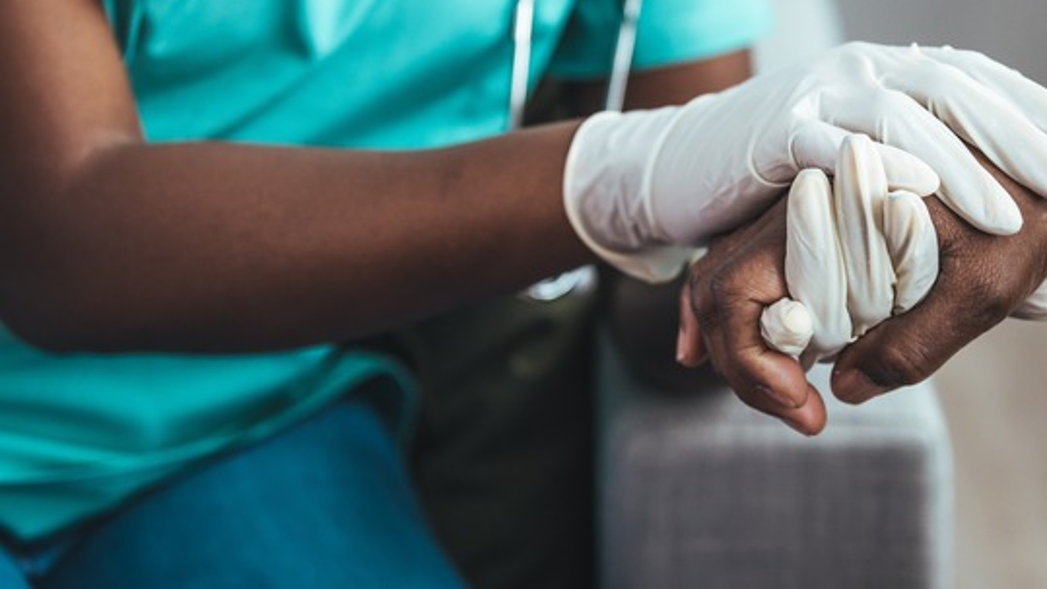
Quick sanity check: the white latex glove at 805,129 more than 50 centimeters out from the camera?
Yes
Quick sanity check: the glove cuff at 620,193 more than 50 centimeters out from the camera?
Yes
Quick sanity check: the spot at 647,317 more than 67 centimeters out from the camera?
Yes
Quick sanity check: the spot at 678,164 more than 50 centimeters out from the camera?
Yes
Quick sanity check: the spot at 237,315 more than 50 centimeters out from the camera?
Yes
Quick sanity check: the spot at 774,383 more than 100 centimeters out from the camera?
No
